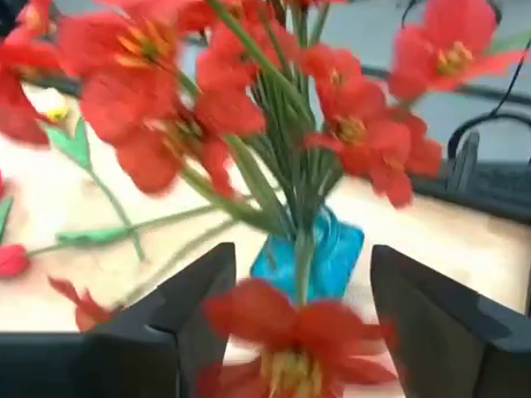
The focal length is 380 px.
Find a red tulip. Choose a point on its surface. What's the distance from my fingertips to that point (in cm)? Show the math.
Where the fingertips would meet: at (307, 256), depth ≈ 10.9 cm
Red tulip: at (6, 261), depth ≈ 38.7 cm
Forward = object depth − fingertip depth = 38.7 − 10.9 = 27.8 cm
Right of the fingertips ≈ -28.7 cm
Down from the fingertips ≈ 5.3 cm
Straight-line distance = √(forward² + right² + down²) = √(27.8² + (-28.7)² + 5.3²) = 40.3 cm
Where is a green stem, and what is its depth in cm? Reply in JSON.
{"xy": [92, 174], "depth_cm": 46.9}
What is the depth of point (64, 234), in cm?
42.4
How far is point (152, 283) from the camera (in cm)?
37.6
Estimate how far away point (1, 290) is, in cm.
39.7
